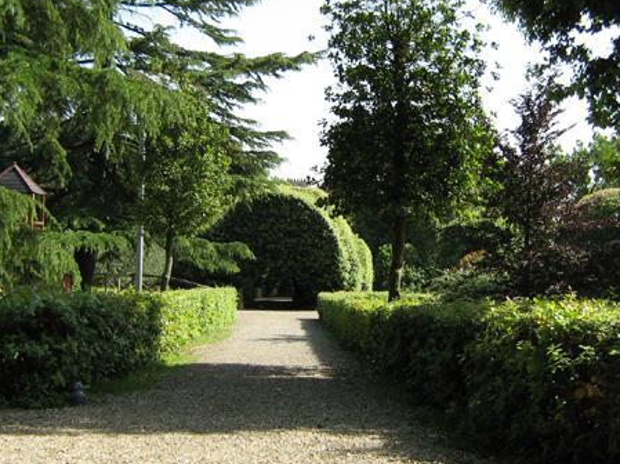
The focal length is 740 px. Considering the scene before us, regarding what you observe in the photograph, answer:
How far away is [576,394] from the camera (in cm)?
531

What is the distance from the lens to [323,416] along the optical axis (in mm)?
7686

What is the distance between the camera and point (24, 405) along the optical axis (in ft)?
25.8

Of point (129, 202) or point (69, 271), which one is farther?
point (129, 202)

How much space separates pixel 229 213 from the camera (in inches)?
1081

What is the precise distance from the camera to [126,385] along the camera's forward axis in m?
9.34

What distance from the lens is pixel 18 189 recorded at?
13.0m

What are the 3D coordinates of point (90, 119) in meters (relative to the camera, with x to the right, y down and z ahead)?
(-3.42, -1.75, 11.55)

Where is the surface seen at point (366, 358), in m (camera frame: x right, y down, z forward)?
(0.95, 2.11, 12.39)

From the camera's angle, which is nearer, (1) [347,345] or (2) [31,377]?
(2) [31,377]

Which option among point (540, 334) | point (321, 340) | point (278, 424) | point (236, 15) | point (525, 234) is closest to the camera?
point (540, 334)

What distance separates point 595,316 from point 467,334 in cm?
184

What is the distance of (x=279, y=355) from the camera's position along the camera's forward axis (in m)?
13.5

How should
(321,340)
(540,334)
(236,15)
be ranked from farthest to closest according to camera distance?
(236,15) > (321,340) > (540,334)

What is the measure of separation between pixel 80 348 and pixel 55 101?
4.92 m

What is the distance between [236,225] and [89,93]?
16640 mm

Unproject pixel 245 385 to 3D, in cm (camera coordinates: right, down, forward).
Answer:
(-85, 201, 967)

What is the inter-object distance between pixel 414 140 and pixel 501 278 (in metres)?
3.73

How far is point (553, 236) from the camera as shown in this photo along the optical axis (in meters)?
13.9

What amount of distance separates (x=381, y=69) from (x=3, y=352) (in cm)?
732

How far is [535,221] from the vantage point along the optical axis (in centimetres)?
1394

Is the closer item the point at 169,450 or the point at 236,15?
the point at 169,450

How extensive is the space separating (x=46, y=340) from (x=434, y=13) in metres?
8.06
